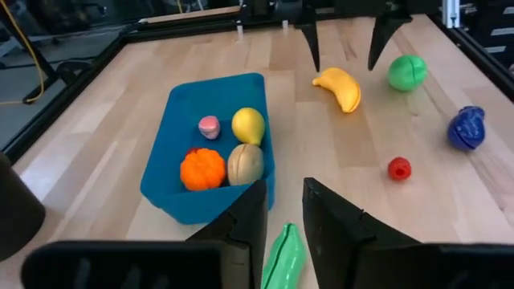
Question: From the camera's view, which side of the teal tupperware at (173, 173) faces away from the green pepper at (283, 253), right or left, so a sideways reach there won't hit the green pepper at (283, 253)?
Answer: left

Question: To look directly at the teal tupperware at (173, 173), should a person facing the camera head-on turn right or left?
Answer: right

Question: If a sensor reports each object's distance from the lens in meters, which reading would be lower, the green pepper at (283, 253) or the yellow lemon at (248, 125)?
Answer: the green pepper

